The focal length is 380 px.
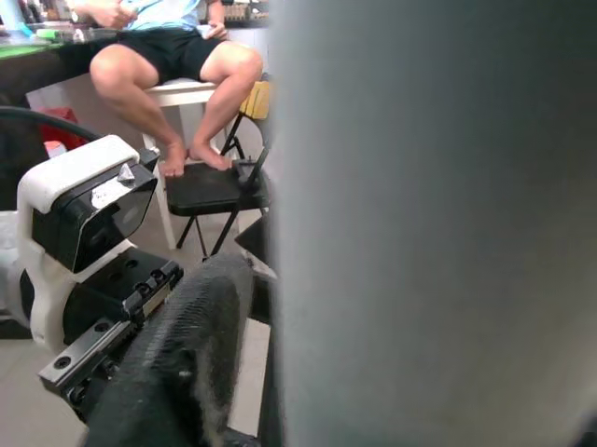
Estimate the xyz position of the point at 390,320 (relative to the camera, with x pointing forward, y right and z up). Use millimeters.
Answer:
(63, 15, -17)

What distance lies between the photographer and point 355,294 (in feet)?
0.207

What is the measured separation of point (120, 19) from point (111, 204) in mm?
1235

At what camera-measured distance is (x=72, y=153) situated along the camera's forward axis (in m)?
0.156

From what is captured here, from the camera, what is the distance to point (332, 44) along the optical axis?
47 millimetres

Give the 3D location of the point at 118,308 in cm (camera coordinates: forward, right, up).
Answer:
(18.0, -8.7, -4.2)

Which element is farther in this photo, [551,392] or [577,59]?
[551,392]

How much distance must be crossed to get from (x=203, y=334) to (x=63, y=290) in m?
0.151

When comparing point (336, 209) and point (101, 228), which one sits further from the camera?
point (101, 228)

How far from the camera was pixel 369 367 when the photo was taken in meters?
0.070

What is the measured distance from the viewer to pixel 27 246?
0.550 feet

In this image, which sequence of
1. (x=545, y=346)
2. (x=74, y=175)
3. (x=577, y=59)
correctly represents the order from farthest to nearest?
1. (x=74, y=175)
2. (x=545, y=346)
3. (x=577, y=59)

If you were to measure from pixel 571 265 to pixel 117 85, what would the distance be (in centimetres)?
140.8

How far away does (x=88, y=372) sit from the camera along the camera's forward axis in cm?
16.8

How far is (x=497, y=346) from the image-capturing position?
6.3 centimetres

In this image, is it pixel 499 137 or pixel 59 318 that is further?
pixel 59 318

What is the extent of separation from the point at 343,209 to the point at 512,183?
2.3 centimetres

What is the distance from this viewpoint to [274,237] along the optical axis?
0.213 feet

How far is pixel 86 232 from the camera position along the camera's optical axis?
154 millimetres

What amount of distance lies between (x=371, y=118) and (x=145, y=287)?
0.579 ft

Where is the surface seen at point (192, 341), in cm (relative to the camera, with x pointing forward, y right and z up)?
(7.0, -2.0, -2.3)

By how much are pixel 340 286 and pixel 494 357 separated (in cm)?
2.9

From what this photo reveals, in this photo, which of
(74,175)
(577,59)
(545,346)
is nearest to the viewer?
(577,59)
